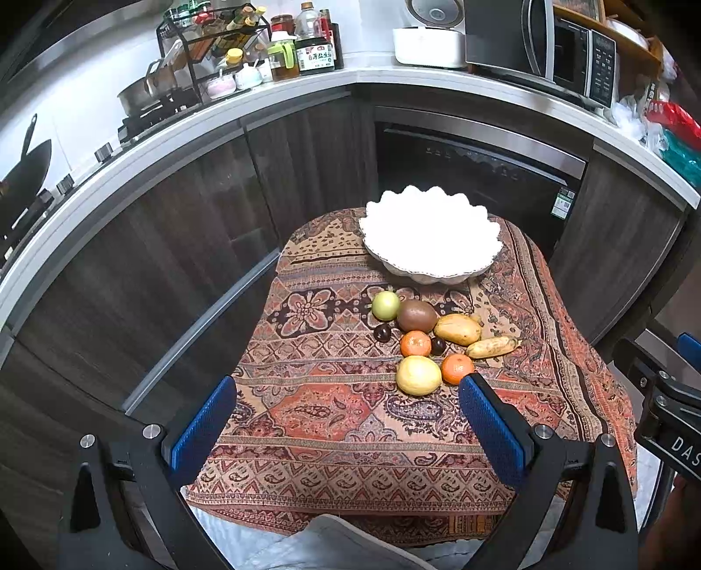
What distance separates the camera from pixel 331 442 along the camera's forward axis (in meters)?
0.31

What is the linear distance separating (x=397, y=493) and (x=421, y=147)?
0.77 m

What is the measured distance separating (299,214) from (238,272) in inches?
8.74

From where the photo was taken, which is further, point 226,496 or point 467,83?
point 467,83

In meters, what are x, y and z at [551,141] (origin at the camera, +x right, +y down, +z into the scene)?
(0.465, -0.356, 0.399)

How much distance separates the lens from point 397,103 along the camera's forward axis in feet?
1.90

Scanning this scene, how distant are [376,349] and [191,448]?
36.1 centimetres

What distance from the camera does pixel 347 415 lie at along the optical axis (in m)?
0.34

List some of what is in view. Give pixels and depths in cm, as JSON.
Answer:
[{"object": "white scalloped bowl", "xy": [430, 236], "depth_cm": 55.5}, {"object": "small banana", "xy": [492, 347], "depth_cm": 36.1}, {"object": "green apple", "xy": [386, 305], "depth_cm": 42.1}, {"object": "mango", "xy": [457, 329], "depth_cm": 38.4}, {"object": "yellow lemon", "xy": [418, 375], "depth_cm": 33.2}, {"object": "kiwi", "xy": [416, 316], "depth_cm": 39.1}]

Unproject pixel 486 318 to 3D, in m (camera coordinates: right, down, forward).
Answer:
(0.241, 0.036, 0.421)

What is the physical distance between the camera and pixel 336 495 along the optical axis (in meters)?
0.25

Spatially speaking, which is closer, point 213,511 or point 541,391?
point 213,511

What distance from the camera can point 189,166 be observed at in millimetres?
380

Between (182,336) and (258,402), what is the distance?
12.24 inches

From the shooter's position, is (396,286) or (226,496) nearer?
(226,496)

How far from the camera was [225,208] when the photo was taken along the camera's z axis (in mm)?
490

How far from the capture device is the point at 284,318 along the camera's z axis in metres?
0.46

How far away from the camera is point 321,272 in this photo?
0.52 meters
